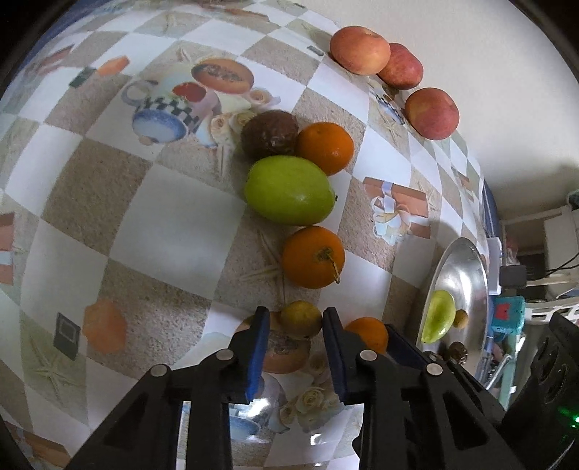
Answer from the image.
Please tell me whether the surface at (294, 167) or the surface at (370, 303) is farther from the camera. Reply in plain English. Answer: The surface at (370, 303) is further away.
does the surface at (423, 184) sit closer to the lens than the surface at (167, 283) does Answer: No.
what depth is the surface at (225, 306) at
Reply in plain English. Answer: 11.9 cm from the camera.
Compute the depth of the surface at (154, 176) in camera coordinates. Reply in plain English. Answer: Estimated at 10.6 cm.
What's the z-distance of the surface at (399, 383) from the camera? Reply in plain English. Answer: The surface at (399, 383) sits about 6.0 cm away.
